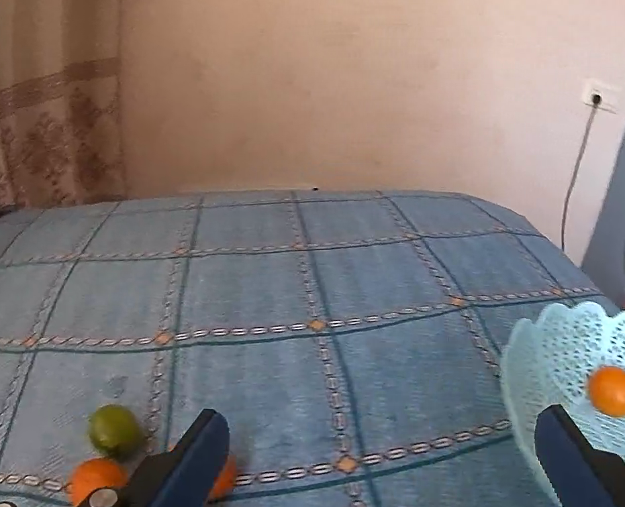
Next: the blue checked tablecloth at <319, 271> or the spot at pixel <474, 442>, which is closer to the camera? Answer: The spot at pixel <474, 442> is nearer the lens.
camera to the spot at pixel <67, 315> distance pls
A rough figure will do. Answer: Approximately 323 millimetres.
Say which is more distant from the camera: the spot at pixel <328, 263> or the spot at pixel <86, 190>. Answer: The spot at pixel <86, 190>, I'd say.
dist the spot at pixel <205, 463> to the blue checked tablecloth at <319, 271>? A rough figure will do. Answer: That's roughly 312 millimetres.
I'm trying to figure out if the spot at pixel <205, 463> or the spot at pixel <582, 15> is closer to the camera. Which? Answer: The spot at pixel <205, 463> is nearer.
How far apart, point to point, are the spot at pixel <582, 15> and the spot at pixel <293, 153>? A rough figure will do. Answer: Close to 1062 millimetres.
